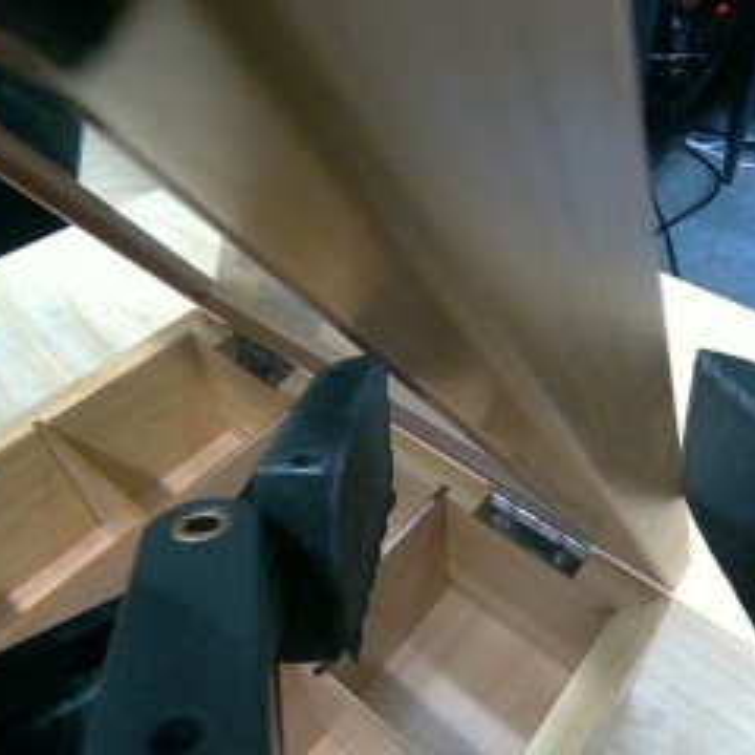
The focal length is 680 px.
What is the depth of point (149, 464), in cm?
30.0
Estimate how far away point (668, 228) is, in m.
1.592
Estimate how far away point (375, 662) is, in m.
0.249
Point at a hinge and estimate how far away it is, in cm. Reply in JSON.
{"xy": [530, 526], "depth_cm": 22.1}
